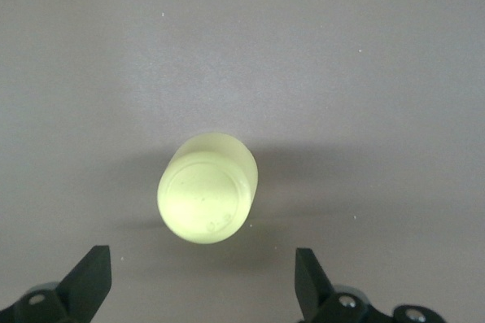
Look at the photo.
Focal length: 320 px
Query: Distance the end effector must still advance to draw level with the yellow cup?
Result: Approx. 0.025 m.
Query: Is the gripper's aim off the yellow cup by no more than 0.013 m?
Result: Nope
